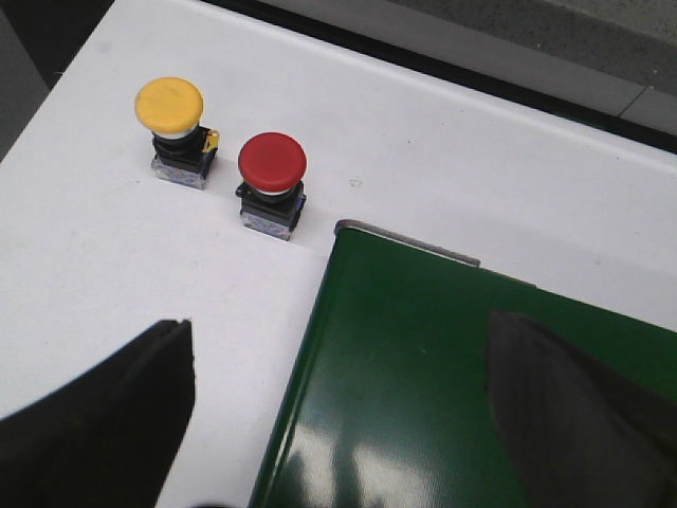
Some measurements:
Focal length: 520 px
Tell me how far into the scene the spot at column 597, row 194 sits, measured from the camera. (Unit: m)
Approx. 0.394 m.

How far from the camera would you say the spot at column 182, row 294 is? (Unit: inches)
Approx. 13.0 in.

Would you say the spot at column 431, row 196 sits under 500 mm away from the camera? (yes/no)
Yes.

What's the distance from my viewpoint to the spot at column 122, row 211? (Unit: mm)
Approx. 348 mm.

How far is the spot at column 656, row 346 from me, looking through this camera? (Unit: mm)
Approx. 274 mm.

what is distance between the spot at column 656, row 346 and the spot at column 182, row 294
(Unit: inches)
Approx. 10.7 in.

